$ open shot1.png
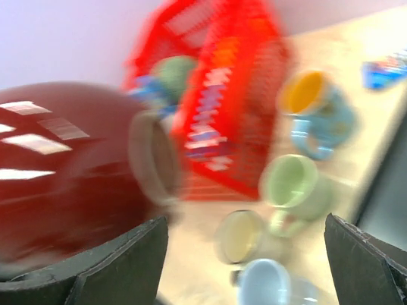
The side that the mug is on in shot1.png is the right.
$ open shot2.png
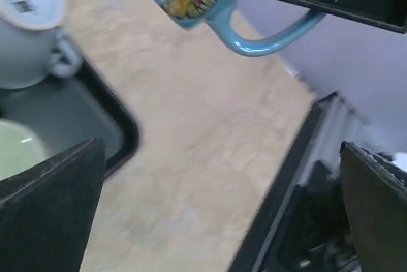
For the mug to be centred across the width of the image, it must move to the right.
